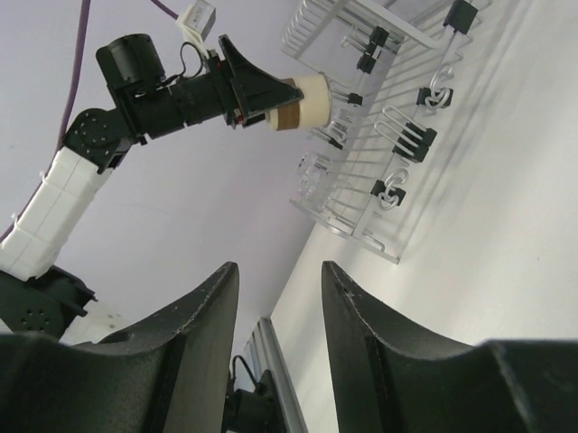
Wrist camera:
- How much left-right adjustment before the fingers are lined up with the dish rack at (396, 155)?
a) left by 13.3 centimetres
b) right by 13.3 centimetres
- b
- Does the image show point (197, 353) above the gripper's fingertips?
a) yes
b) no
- b
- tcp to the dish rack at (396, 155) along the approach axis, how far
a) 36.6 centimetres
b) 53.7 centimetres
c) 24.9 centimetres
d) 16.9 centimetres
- c
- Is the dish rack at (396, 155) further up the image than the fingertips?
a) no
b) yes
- b
